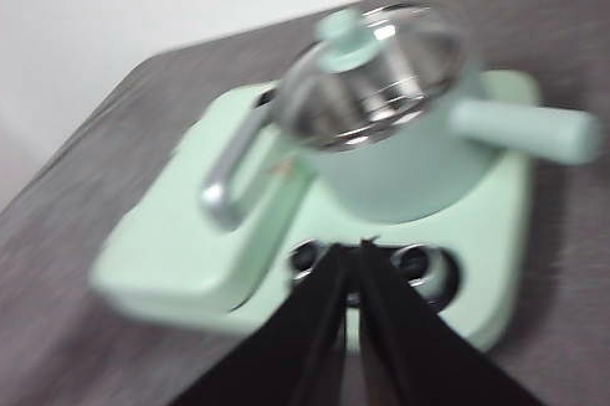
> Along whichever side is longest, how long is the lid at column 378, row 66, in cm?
15.0 centimeters
